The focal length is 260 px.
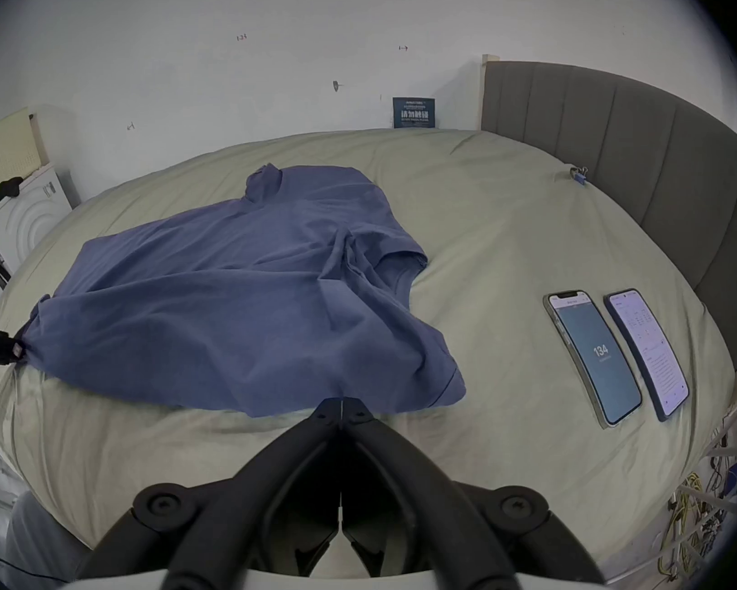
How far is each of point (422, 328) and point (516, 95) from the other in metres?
0.866

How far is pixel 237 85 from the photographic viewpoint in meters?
0.695

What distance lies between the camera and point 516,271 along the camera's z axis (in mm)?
250

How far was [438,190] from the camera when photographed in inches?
14.64

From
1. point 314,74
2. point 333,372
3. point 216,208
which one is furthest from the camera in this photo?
point 314,74

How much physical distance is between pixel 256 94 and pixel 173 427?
1110mm

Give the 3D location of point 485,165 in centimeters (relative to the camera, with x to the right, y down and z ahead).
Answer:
(24.4, -26.0, 44.9)

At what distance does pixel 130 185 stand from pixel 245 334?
1119mm

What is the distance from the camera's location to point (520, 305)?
221 millimetres

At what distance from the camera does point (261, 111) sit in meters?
0.794

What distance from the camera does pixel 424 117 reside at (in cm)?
88.5

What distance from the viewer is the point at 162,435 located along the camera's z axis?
13.3cm

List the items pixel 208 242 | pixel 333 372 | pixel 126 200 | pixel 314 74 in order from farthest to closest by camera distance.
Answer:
pixel 314 74
pixel 126 200
pixel 208 242
pixel 333 372

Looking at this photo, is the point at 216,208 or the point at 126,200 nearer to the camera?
the point at 216,208

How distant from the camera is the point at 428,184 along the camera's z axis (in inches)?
15.19

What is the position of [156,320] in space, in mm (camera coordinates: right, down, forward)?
(-184, 23, 173)

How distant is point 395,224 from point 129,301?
0.309m

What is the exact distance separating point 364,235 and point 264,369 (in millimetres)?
161

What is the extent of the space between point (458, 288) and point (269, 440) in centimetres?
20.3

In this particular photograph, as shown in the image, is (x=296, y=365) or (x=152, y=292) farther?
(x=152, y=292)

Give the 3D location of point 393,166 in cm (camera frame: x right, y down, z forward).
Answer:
(5.3, -24.7, 45.6)

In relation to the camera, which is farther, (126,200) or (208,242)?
(126,200)

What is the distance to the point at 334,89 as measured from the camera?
78.1cm
